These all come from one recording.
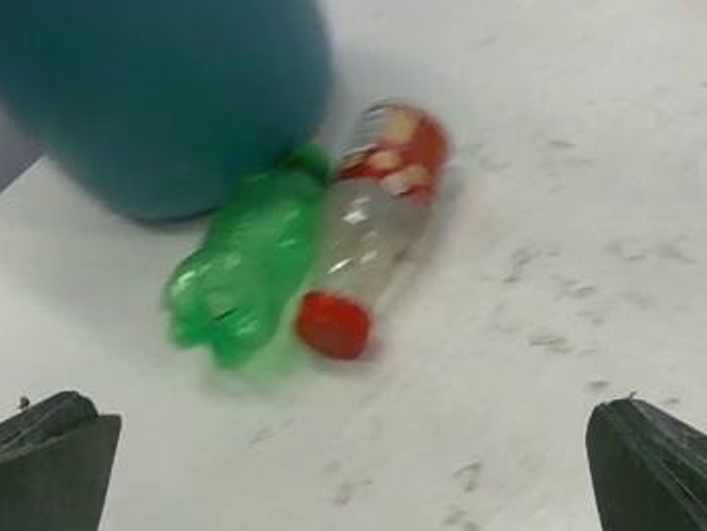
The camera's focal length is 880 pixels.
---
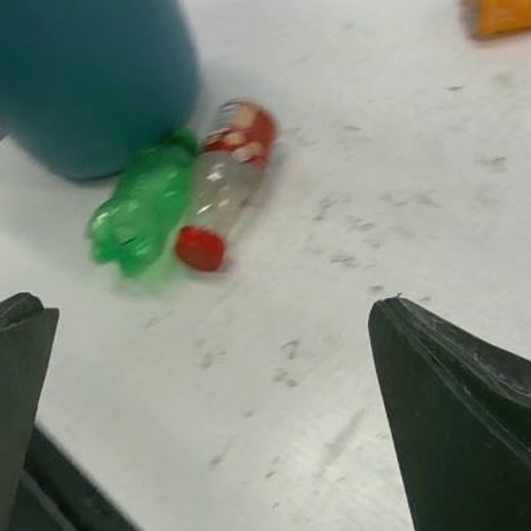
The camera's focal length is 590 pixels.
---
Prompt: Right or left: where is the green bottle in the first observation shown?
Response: left

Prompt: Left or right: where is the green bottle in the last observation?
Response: left

